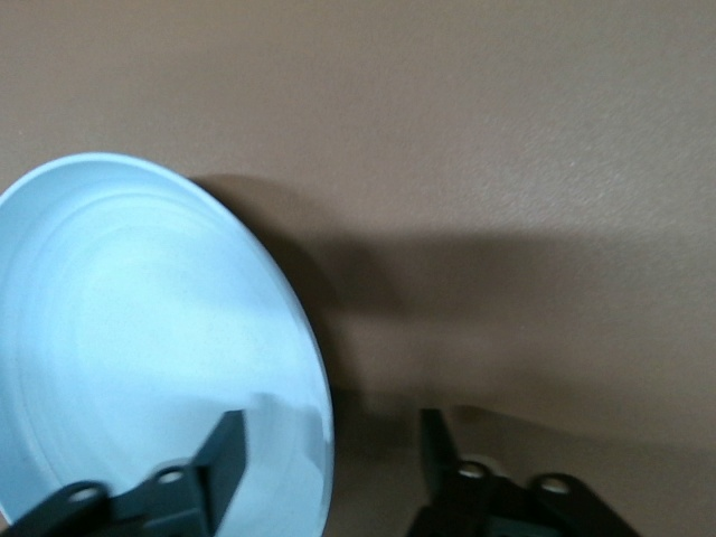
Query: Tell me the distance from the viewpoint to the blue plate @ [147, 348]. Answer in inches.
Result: 7.9
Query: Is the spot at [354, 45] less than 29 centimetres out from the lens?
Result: yes
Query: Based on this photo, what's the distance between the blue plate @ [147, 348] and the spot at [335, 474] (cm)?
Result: 10.3
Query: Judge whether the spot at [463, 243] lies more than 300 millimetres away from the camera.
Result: no
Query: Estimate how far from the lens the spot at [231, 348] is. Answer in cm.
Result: 18.5
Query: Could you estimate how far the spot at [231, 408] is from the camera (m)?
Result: 0.188
